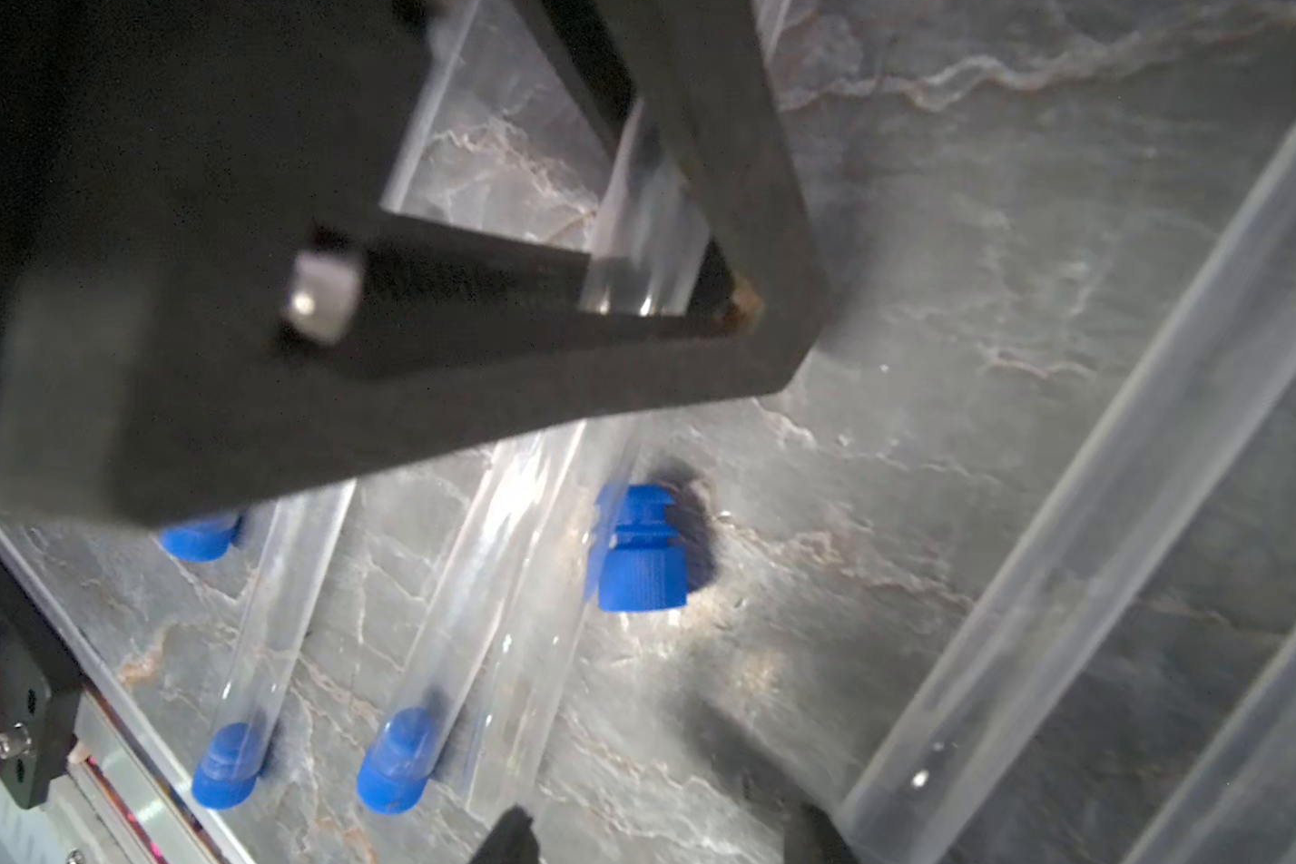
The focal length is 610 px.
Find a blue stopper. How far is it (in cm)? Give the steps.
Location: (643, 574)
Opposite edges: (643, 484), (643, 611)
Size in the image = 611 − 484 = 127 px
True size ≈ 2.2 cm
Depth = focal length × true size ÷ size in the image = 610 × 2.2 ÷ 127 = 10.6 cm
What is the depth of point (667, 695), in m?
0.12
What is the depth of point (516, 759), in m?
0.14
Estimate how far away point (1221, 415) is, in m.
0.08
